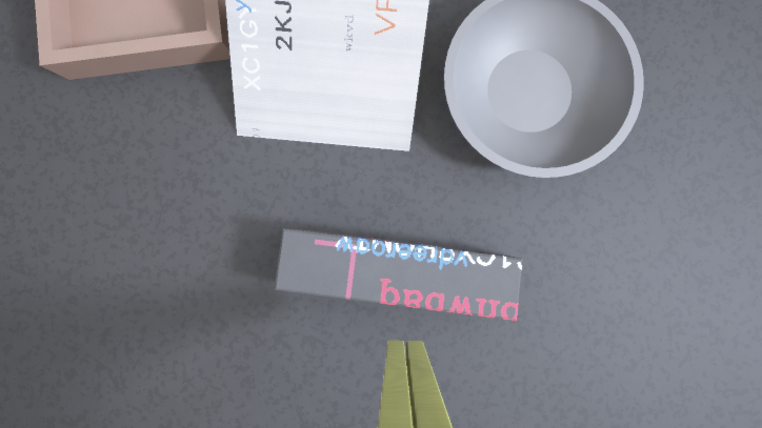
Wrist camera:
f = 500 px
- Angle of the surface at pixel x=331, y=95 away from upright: 52°
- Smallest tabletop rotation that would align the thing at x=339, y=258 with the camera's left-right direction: 7°
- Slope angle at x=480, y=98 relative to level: 32°
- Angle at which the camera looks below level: 88°
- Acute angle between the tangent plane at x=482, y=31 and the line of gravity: 41°
